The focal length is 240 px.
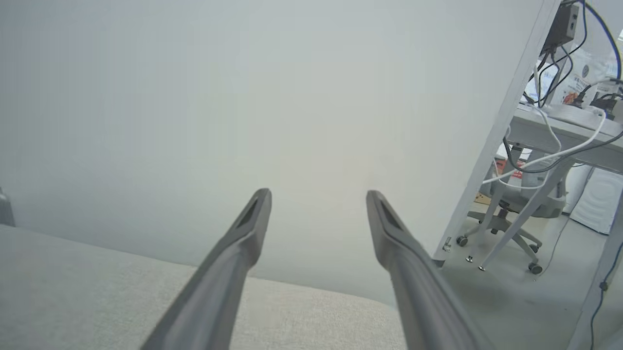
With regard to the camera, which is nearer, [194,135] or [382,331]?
[382,331]

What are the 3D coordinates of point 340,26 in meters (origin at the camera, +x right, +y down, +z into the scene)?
(0.056, -0.267, 0.425)

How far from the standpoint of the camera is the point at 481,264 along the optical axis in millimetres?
1565

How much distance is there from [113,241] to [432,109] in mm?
828

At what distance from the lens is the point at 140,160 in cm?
54.9

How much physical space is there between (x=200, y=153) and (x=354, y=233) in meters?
0.391

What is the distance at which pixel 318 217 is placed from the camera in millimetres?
546

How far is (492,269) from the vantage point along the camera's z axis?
153.0 cm

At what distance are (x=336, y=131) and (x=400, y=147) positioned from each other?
135mm

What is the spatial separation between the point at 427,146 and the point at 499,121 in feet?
0.446

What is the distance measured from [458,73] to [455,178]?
0.671ft

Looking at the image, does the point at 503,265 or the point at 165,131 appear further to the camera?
the point at 503,265

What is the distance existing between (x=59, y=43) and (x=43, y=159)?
29.6cm

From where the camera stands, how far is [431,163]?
48.7 cm

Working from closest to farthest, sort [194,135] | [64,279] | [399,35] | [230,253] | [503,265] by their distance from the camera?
[230,253] < [64,279] < [399,35] < [194,135] < [503,265]

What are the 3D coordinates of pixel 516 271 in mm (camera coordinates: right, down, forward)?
(1341, 627, 1503)

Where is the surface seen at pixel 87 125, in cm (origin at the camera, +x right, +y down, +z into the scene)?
(-51.3, -11.5, 53.6)

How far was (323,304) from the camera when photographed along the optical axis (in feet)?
1.328

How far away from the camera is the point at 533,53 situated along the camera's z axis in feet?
1.294

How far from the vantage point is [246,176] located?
1.748 feet

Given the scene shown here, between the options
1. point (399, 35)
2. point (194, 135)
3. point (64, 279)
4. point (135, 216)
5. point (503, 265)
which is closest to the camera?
point (64, 279)

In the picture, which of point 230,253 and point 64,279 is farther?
point 64,279

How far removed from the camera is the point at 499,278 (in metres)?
1.446
